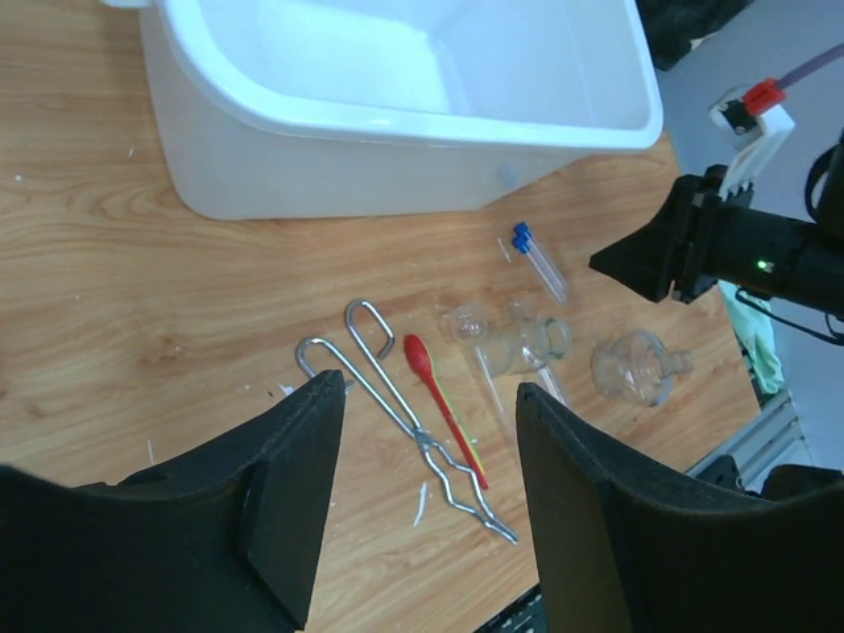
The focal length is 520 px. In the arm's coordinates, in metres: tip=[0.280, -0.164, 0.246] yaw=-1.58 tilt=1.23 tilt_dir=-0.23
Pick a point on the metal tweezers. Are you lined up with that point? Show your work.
Metal tweezers: at (412, 425)
Spot straight below the gripper: (245, 432)
Gap right in the image: about 0.129 m
Gap up in the image: about 0.013 m
Image right, in the arm's axes = (cos(yaw), sin(yaw)) = (cos(-1.58), sin(-1.58)) = (-0.009, -1.000)
Image up, in the arm's axes = (-sin(yaw), cos(yaw)) = (1.000, -0.009)
Move = gap right * image right + gap up * image up = 0.129 * (-0.009, -1.000) + 0.013 * (1.000, -0.009) = (0.012, -0.129) m
Goal = tip + move = (0.280, -0.164) + (0.012, -0.129) = (0.292, -0.293) m
Length of the move = sqrt(0.012^2 + (-0.129)^2) = 0.130 m
Lined up (within 0.02 m)? 0.130 >= 0.02, so no
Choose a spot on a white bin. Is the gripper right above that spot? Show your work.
White bin: at (303, 108)
Spot straight below the gripper: (245, 432)
Gap right in the image: about -0.031 m, ignoring height (the point only appears right of the landing spot because of the viewpoint)
Gap up in the image: about 0.119 m
Image right, in the arm's axes = (cos(yaw), sin(yaw)) = (cos(-1.58), sin(-1.58)) = (-0.009, -1.000)
Image up, in the arm's axes = (-sin(yaw), cos(yaw)) = (1.000, -0.009)
Move = gap right * image right + gap up * image up = -0.031 * (-0.009, -1.000) + 0.119 * (1.000, -0.009) = (0.119, 0.030) m
Goal = tip + move = (0.280, -0.164) + (0.119, 0.030) = (0.399, -0.134) m
Length of the move = sqrt(0.119^2 + 0.030^2) = 0.123 m
Lined up (within 0.02 m)? 0.123 >= 0.02, so no
